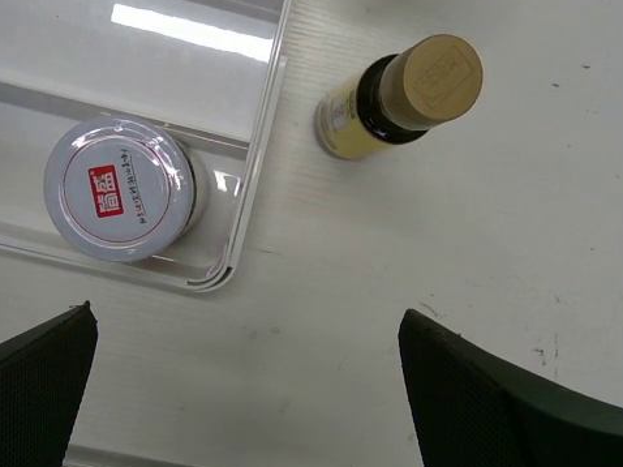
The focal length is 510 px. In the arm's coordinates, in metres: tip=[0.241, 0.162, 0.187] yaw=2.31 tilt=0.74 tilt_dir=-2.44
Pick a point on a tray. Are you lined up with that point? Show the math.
Tray: pixel (30, 39)
Where the gripper would land if lowered straight down: (246, 248)
Gap right in the picture ~ -0.124 m
Gap up in the picture ~ 0.120 m
Picture right, in the arm's axes = (cos(yaw), sin(yaw)) = (cos(2.31), sin(2.31)) = (-0.674, 0.739)
Picture up, in the arm's axes = (-sin(yaw), cos(yaw)) = (-0.739, -0.674)
Move = gap right * picture right + gap up * picture up = -0.124 * (-0.674, 0.739) + 0.120 * (-0.739, -0.674) = (-0.005, -0.173) m
Goal = tip + move = (0.241, 0.162) + (-0.005, -0.173) = (0.236, -0.011) m
Distance to move = sqrt((-0.005)**2 + (-0.173)**2) = 0.173 m
Lined up (within 0.02 m)? 0.173 >= 0.02, so no
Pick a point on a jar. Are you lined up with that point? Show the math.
Jar: pixel (127, 191)
Where the gripper would land if lowered straight down: (246, 248)
Gap right in the picture ~ -0.050 m
Gap up in the picture ~ 0.036 m
Picture right, in the arm's axes = (cos(yaw), sin(yaw)) = (cos(2.31), sin(2.31)) = (-0.674, 0.739)
Picture up, in the arm's axes = (-sin(yaw), cos(yaw)) = (-0.739, -0.674)
Move = gap right * picture right + gap up * picture up = -0.050 * (-0.674, 0.739) + 0.036 * (-0.739, -0.674) = (0.007, -0.061) m
Goal = tip + move = (0.241, 0.162) + (0.007, -0.061) = (0.248, 0.101) m
Distance to move = sqrt(0.007**2 + (-0.061)**2) = 0.061 m
Lined up (within 0.02 m)? 0.061 >= 0.02, so no
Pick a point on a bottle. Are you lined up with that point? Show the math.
Bottle: pixel (413, 91)
Where the gripper would land if lowered straight down: (246, 248)
Gap right in the picture ~ 0.054 m
Gap up in the picture ~ 0.070 m
Picture right, in the arm's axes = (cos(yaw), sin(yaw)) = (cos(2.31), sin(2.31)) = (-0.674, 0.739)
Picture up, in the arm's axes = (-sin(yaw), cos(yaw)) = (-0.739, -0.674)
Move = gap right * picture right + gap up * picture up = 0.054 * (-0.674, 0.739) + 0.070 * (-0.739, -0.674) = (-0.088, -0.007) m
Goal = tip + move = (0.241, 0.162) + (-0.088, -0.007) = (0.153, 0.155) m
Distance to move = sqrt((-0.088)**2 + (-0.007)**2) = 0.088 m
Lined up (within 0.02 m)? 0.088 >= 0.02, so no
